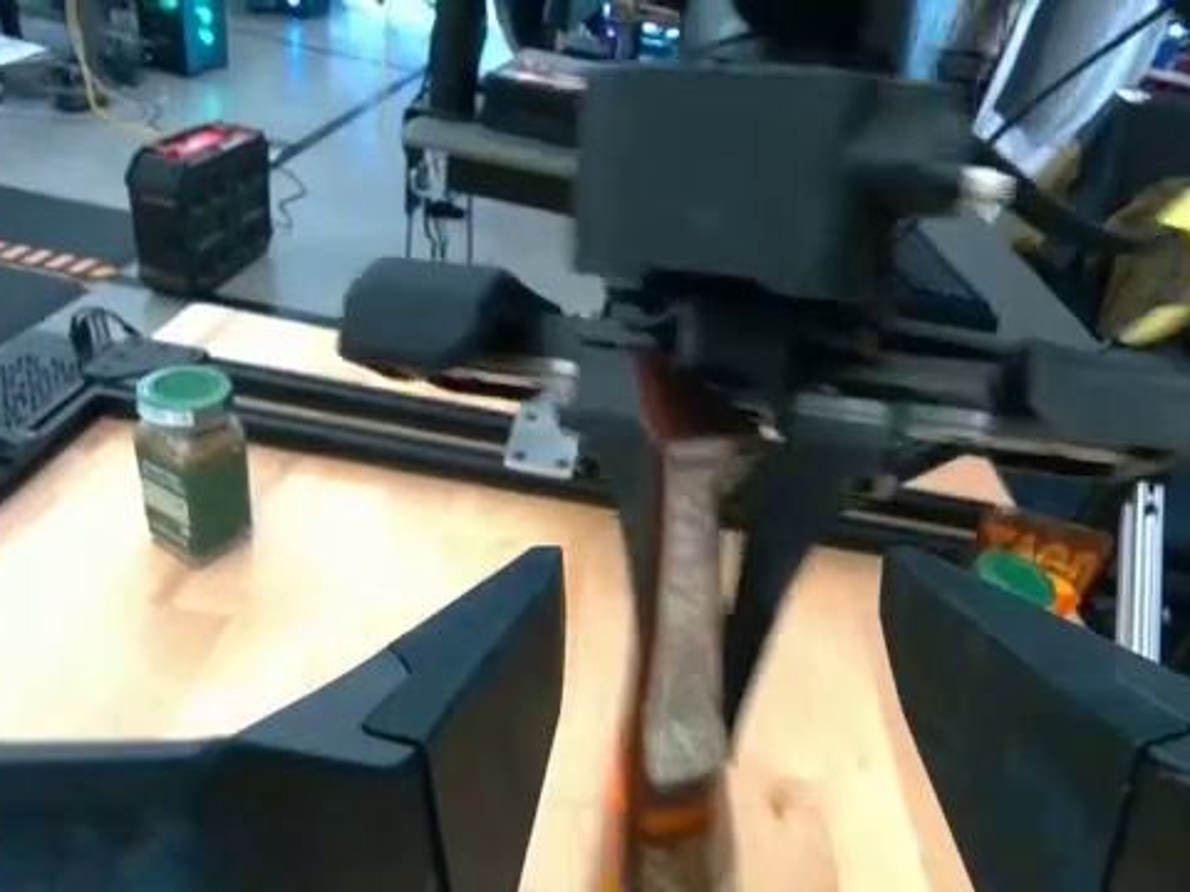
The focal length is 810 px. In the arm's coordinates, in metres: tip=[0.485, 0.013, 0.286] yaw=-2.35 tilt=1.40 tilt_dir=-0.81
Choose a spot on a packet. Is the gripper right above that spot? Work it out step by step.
Packet: at (678, 650)
Spot straight below the gripper: below the image
Gap right in the image ≈ 0.004 m
Gap up in the image ≈ 0.028 m
Image right, in the arm's axes = (cos(yaw), sin(yaw)) = (cos(-2.35), sin(-2.35)) = (-0.703, -0.711)
Image up, in the arm's axes = (-sin(yaw), cos(yaw)) = (0.711, -0.703)
Move = gap right × image right + gap up × image up = 0.004 × (-0.703, -0.711) + 0.028 × (0.711, -0.703) = (0.017, -0.023) m
New position = tip + move = (0.485, 0.013) + (0.017, -0.023) = (0.502, -0.010) m
Length of the move = √(0.017² + (-0.023)²) = 0.029 m
Lined up (within 0.02 m)? 0.029 ≥ 0.02, so no
